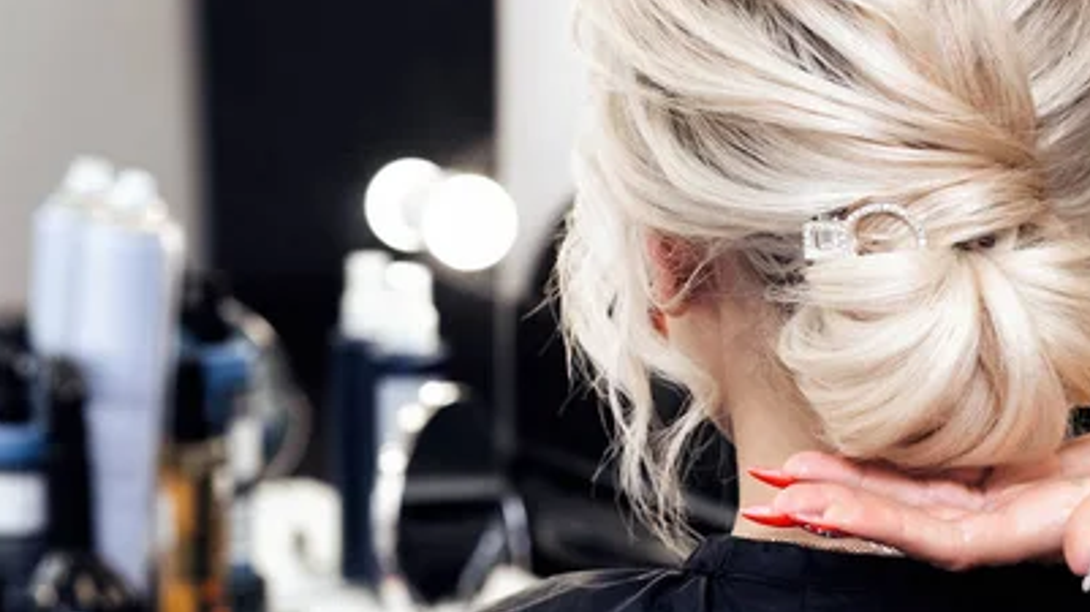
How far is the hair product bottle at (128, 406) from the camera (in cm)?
159.0
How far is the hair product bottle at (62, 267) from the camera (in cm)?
161.0
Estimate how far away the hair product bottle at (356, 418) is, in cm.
178.7
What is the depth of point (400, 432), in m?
1.77
